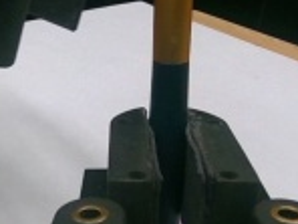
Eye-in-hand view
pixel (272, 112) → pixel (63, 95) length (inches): 6.8
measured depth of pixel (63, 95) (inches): 14.3
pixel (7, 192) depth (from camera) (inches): 9.8
